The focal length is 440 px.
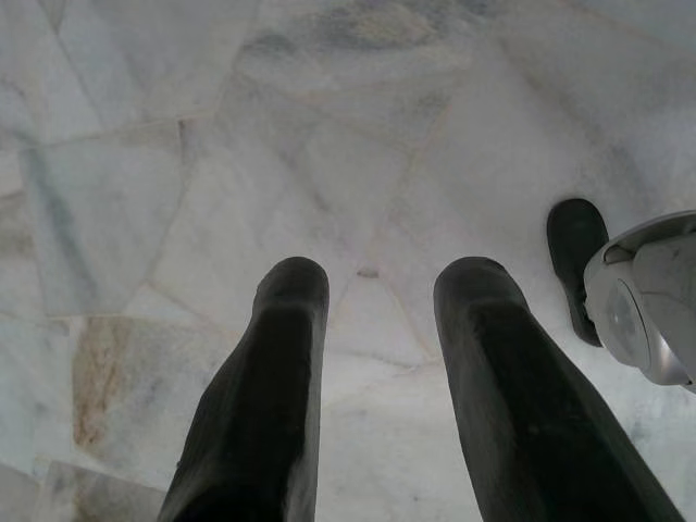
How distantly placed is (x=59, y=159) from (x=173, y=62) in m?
0.282

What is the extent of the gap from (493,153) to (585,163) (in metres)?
0.113

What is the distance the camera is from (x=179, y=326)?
0.727m

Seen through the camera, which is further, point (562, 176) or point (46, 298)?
point (46, 298)

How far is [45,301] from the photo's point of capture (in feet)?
2.629

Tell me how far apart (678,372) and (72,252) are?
858mm

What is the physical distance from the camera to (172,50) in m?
0.683

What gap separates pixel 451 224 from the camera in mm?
602

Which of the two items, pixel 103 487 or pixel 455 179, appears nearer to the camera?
pixel 455 179

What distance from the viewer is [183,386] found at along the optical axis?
2.417ft

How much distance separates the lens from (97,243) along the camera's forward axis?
2.489ft

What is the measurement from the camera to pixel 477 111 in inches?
22.79

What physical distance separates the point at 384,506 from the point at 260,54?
0.695 metres

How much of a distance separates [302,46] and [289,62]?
29mm

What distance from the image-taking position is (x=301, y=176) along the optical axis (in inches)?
25.50

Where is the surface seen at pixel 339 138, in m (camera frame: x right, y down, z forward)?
(-0.016, -0.171, 0.627)

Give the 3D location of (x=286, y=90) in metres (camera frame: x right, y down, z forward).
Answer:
(-0.093, -0.244, 0.640)

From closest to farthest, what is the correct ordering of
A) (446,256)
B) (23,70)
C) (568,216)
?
(568,216) → (446,256) → (23,70)

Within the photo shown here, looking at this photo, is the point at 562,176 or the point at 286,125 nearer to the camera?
the point at 562,176

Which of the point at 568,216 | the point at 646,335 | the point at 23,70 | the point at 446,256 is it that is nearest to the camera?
the point at 646,335

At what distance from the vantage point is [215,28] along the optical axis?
66.0 centimetres

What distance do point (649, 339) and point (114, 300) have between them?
0.763m

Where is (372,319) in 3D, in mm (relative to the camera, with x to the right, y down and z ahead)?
(30, 85, 644)
